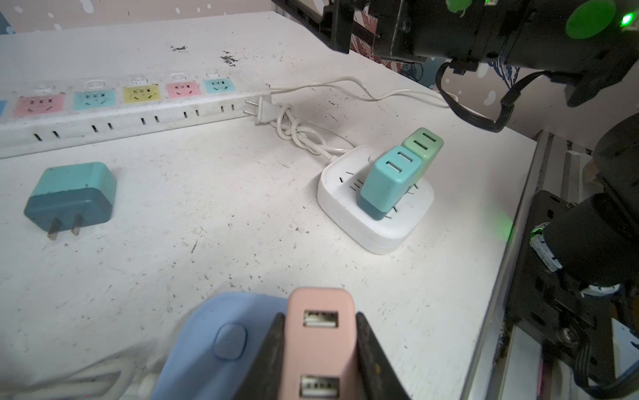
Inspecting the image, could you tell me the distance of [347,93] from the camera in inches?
15.62

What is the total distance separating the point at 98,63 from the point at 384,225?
464mm

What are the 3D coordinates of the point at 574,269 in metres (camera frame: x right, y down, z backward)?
(0.229, 0.062, -0.200)

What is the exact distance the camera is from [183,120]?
26.8cm

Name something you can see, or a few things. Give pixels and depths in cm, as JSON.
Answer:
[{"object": "white square socket", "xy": [377, 225], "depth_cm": 18.9}, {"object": "pink plug", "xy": [321, 360], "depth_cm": 7.4}, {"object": "blue socket block", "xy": [214, 332], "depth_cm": 12.5}, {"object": "loose teal adapter", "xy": [69, 197], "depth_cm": 16.6}, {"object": "green adapter", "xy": [423, 145], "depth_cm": 18.9}]

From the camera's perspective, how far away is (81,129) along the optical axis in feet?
0.735

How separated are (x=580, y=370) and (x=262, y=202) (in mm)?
273

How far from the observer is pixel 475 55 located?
0.462 feet

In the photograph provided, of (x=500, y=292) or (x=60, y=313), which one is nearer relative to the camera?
(x=60, y=313)

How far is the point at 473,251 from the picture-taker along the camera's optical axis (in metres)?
0.225

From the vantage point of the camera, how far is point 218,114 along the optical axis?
0.284 m

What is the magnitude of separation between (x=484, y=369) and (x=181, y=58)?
538 millimetres

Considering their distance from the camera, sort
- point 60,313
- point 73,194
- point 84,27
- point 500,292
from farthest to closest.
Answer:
point 84,27, point 500,292, point 73,194, point 60,313

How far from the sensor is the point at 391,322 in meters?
0.172

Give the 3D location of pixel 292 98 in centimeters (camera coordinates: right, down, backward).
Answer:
(-4.2, -14.4, -35.8)

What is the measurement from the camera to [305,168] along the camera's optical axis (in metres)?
0.262

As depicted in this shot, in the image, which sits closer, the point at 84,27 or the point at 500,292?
the point at 500,292

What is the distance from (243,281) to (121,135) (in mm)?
212
